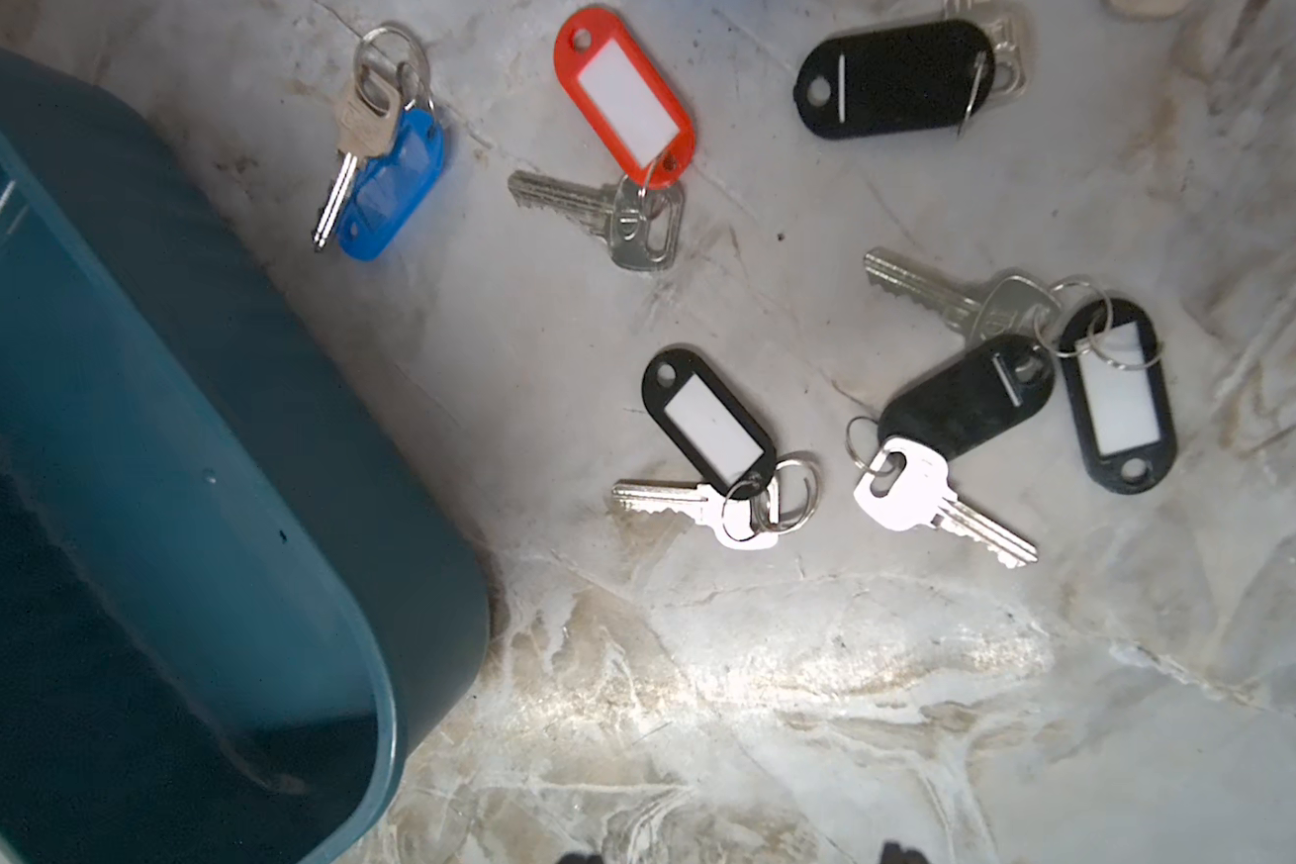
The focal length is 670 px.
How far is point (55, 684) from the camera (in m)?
0.24
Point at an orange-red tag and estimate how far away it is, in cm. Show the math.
Position in the image: (615, 87)
Edges: (589, 122), (658, 73)
Size in pixels = sqrt((658 - 589)^2 + (122 - 73)^2) = 85 px
True size: about 2.2 cm
Depth = focal length * true size / size in pixels = 670 * 2.2 / 85 = 17.3 cm
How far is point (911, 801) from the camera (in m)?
0.21
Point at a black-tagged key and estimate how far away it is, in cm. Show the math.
Position in the image: (886, 79)
Edges: (795, 89), (995, 68)
Size in pixels = sqrt((995 - 795)^2 + (89 - 68)^2) = 201 px
True size: about 4.9 cm
Depth = focal length * true size / size in pixels = 670 * 4.9 / 201 = 16.3 cm
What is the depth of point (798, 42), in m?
0.17
